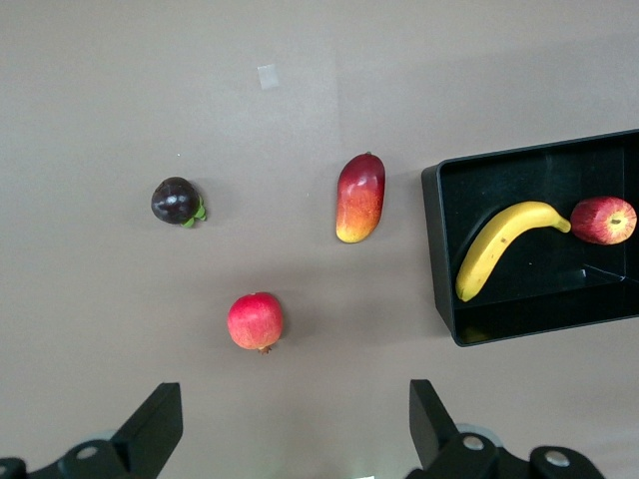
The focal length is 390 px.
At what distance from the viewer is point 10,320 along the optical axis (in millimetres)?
571

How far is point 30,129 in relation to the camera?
52.2 cm

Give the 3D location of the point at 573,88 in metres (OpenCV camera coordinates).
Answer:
(0.354, -0.220, 0.541)

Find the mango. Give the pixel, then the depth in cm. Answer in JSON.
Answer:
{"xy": [360, 198], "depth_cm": 50.3}

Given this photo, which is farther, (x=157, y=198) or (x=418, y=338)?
(x=418, y=338)

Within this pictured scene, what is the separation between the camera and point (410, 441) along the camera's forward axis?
637mm

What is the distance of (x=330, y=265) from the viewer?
57.5 cm

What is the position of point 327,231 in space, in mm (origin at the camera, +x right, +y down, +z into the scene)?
(8, -19, 564)

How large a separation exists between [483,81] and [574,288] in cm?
34.8

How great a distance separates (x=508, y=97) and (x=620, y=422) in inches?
22.47

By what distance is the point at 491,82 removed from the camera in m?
0.54

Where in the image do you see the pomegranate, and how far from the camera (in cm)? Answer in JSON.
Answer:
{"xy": [255, 320], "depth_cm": 52.2}

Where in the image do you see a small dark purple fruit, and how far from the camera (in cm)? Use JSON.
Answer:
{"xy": [177, 201], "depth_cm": 49.8}

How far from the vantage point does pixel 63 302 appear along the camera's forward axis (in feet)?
1.87

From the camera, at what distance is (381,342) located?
60.2 cm

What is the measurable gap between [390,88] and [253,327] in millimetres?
378

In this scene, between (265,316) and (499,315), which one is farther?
(499,315)

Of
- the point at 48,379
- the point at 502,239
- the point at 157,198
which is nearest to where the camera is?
the point at 157,198

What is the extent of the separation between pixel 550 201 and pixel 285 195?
1.289 ft

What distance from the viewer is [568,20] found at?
525 millimetres
